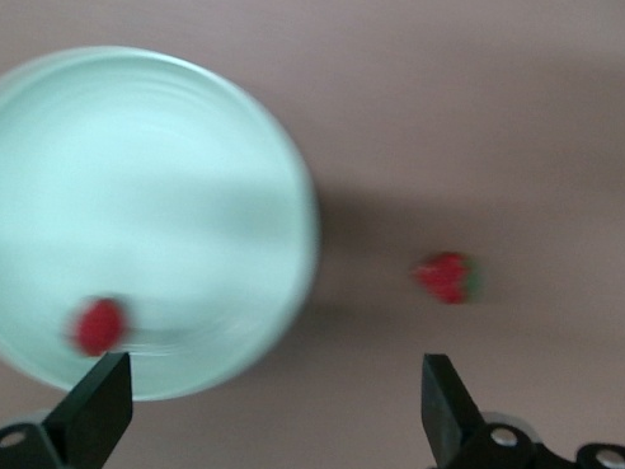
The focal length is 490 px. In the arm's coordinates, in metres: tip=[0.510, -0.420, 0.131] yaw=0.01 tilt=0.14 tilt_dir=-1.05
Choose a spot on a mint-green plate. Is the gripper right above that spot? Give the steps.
Mint-green plate: at (120, 173)
Spot straight below the gripper: (276, 244)
Offset right in the image ≈ -0.089 m
Offset up in the image ≈ 0.042 m
Image right, in the arm's axes = (cos(yaw), sin(yaw)) = (cos(0.01), sin(0.01)) = (1.000, 0.010)
Image up, in the arm's axes = (-sin(yaw), cos(yaw)) = (-0.010, 1.000)
Move = offset right × image right + offset up × image up = -0.089 × (1.000, 0.010) + 0.042 × (-0.010, 1.000) = (-0.089, 0.041) m
Target = tip + move = (0.510, -0.420) + (-0.089, 0.041) = (0.421, -0.379) m
Length of the move = √((-0.089)² + 0.041²) = 0.098 m
Lined up (within 0.02 m)? 0.098 ≥ 0.02, so no
